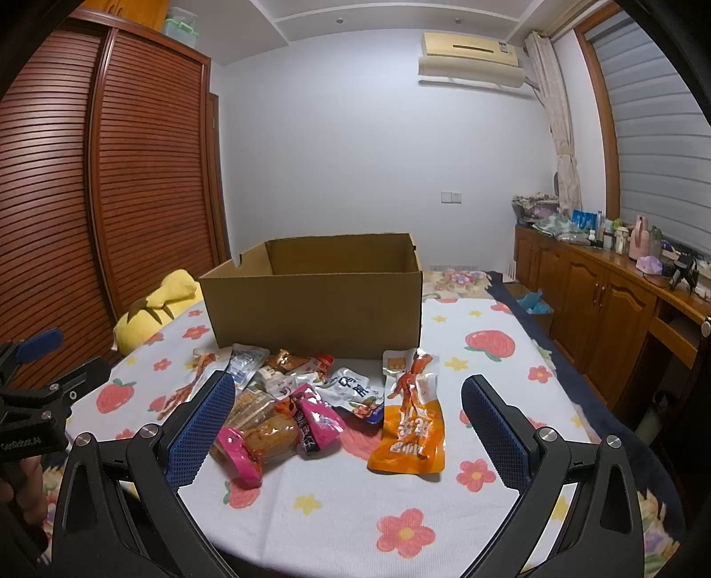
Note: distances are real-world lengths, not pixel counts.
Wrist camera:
Point (533, 198) and point (232, 282): distance? A rough figure will do.
Approx. 7 feet
Need the farther of point (232, 282) and point (357, 180) from the camera.
Point (357, 180)
how much further is point (533, 198) than point (157, 315) from the cam
A rough figure will do.
Approx. 3 feet
From point (157, 315), how far is point (357, 180)? A rough figure will do.
Approx. 6 feet
which of point (296, 206) and point (446, 418) does the camera see from farther away
Point (296, 206)
what is distance of point (465, 116) to the camera
A rough figure will do.
Approx. 6 feet
Estimate the true distance between point (446, 418) and point (465, 116). A rough figure will do.
Approx. 8 feet
